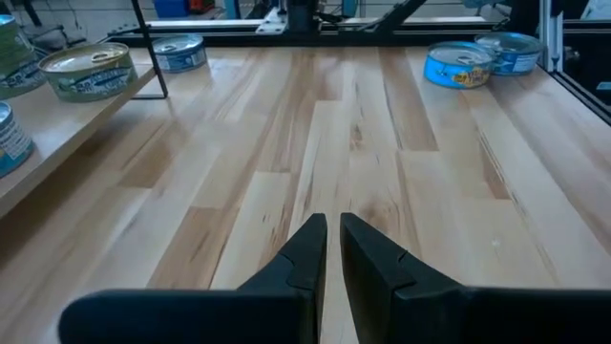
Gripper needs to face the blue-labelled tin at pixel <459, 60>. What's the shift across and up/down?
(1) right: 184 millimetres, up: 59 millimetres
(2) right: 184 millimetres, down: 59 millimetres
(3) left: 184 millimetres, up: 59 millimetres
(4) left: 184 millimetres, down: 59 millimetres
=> 1
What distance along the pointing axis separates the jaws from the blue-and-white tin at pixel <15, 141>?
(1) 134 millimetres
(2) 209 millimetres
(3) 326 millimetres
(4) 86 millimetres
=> 1
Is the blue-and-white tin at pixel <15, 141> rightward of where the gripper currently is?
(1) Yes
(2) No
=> 2
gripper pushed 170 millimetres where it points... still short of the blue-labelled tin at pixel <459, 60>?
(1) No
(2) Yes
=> 2
